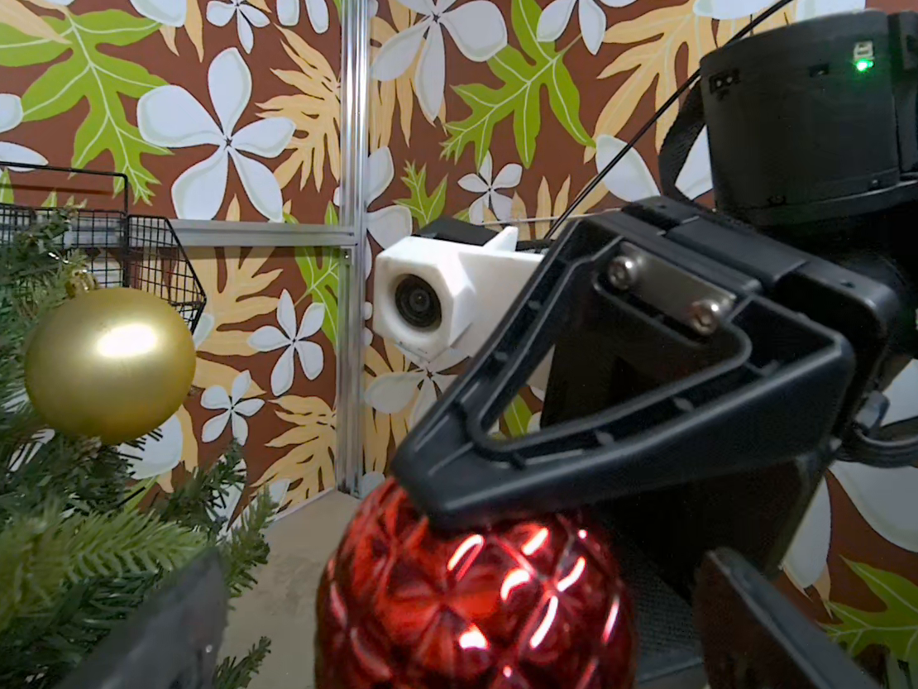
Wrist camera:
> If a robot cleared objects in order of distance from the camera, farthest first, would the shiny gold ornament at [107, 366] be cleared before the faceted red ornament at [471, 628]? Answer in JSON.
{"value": "yes"}
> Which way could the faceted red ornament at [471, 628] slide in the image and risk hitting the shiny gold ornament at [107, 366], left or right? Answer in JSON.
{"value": "left"}
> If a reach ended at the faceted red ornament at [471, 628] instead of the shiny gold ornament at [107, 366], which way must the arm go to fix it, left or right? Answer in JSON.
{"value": "left"}
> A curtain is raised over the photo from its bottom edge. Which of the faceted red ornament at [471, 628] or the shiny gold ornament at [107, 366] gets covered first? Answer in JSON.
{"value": "the faceted red ornament"}
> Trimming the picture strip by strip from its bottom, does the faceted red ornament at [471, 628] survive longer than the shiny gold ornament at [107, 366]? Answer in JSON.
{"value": "no"}
